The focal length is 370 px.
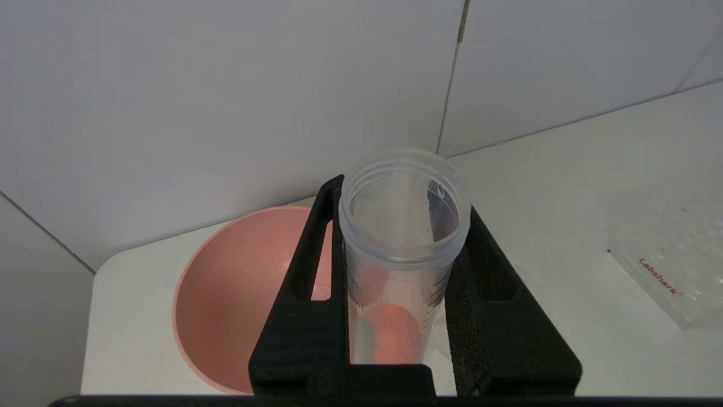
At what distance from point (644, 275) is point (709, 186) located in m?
0.174

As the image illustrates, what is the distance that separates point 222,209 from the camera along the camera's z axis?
382 mm

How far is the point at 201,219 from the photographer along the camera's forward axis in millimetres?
381

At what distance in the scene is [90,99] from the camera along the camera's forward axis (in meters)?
0.257

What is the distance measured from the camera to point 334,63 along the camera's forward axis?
11.98 inches

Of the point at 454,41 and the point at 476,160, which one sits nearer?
the point at 454,41

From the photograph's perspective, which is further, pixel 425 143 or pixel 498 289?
pixel 425 143

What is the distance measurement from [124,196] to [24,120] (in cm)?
9.4

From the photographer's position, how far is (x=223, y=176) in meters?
0.351

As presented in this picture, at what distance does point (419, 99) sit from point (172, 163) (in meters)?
0.241

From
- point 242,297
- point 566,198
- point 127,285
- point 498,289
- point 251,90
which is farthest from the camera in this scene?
point 566,198

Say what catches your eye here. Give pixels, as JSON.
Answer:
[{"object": "tube", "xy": [403, 249]}]

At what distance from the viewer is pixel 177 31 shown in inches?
9.70

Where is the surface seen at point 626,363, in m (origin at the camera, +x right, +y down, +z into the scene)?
(0.222, 0.134, 0.298)

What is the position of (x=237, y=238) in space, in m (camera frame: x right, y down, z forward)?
(-0.102, 0.032, 0.309)

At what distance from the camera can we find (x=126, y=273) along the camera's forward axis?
358 millimetres

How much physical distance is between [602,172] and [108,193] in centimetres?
52.0

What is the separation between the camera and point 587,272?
1.148 ft
